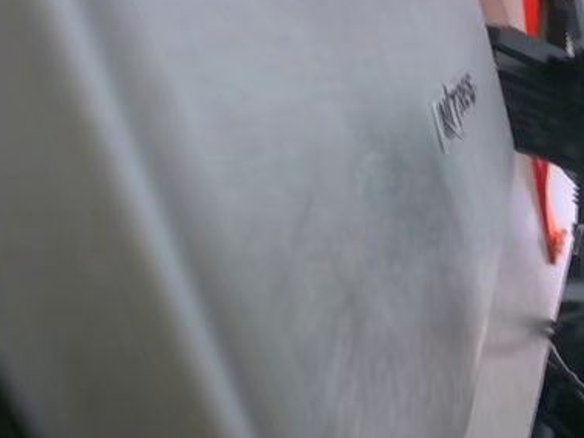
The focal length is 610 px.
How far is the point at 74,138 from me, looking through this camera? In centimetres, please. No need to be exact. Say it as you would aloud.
Five centimetres
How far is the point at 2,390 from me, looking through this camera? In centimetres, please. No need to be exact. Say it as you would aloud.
Six centimetres
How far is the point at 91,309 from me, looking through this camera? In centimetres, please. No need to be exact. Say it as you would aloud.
Six centimetres
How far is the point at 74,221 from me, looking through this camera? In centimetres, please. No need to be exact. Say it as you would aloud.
Six centimetres
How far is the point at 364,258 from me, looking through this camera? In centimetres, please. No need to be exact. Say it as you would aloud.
Seven centimetres
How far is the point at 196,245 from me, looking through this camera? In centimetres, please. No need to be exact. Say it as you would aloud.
Six centimetres
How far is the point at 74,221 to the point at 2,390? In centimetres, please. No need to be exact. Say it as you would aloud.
Two centimetres
